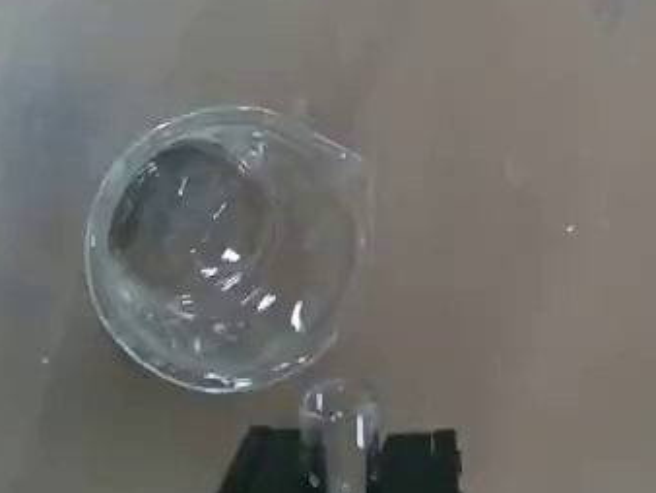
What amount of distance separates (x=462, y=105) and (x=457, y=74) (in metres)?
0.014

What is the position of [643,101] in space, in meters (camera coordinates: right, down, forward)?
(0.156, -0.072, 0.356)

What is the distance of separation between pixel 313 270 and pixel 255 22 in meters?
0.103

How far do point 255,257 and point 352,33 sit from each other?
10.0cm

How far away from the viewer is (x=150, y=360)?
0.300 metres

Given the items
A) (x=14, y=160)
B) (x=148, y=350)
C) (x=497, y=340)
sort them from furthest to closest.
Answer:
1. (x=497, y=340)
2. (x=148, y=350)
3. (x=14, y=160)

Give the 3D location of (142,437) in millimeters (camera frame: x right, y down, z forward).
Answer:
(-72, 75, 303)

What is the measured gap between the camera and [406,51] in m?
0.317

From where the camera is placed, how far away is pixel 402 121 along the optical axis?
32.0 cm

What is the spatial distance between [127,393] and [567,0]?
10.12 inches

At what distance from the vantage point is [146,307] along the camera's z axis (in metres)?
0.296

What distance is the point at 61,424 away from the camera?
293mm

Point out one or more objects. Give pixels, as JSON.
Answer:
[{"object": "clear test tube", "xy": [340, 441]}]

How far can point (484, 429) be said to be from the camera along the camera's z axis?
34.9 centimetres

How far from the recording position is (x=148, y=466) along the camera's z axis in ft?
0.998

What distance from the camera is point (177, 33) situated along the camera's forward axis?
0.949 feet

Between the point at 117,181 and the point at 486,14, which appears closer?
the point at 117,181

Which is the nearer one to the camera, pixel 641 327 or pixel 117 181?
pixel 117 181
